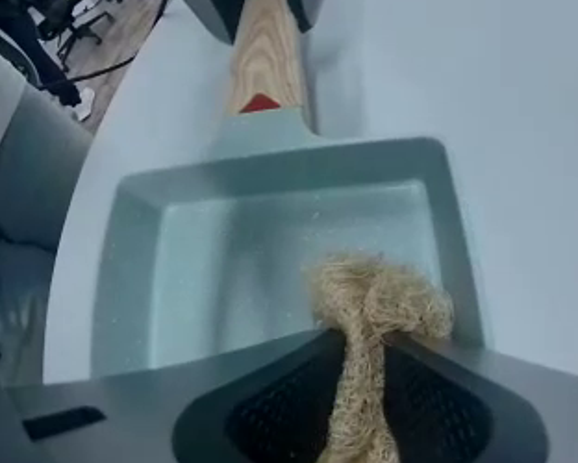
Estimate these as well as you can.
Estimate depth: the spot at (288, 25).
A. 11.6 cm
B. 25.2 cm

A

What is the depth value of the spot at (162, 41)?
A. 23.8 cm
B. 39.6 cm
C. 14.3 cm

A

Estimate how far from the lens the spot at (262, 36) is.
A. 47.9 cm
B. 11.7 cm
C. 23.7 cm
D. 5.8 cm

B

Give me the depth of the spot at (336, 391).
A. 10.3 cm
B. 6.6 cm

A

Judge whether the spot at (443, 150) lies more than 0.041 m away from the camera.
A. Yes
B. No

A

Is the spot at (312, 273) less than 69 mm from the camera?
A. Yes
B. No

B

